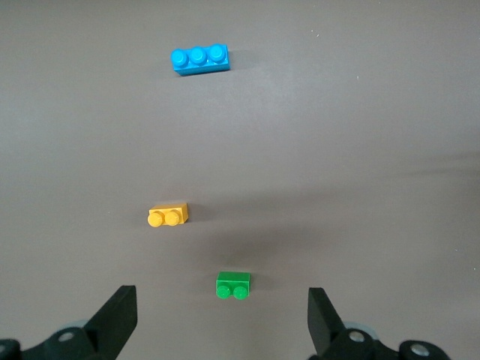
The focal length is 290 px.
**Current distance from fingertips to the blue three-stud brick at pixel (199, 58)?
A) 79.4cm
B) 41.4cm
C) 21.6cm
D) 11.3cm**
B

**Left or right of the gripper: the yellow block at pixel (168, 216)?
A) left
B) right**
A

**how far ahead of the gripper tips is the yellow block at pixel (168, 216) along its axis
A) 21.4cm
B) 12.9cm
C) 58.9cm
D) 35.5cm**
D

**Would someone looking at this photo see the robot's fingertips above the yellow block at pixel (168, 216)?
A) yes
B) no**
B

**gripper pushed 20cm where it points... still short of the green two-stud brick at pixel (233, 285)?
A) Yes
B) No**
A

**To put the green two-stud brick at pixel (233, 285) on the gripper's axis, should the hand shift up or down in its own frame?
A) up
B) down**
B

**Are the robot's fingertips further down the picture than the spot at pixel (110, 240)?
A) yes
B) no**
A

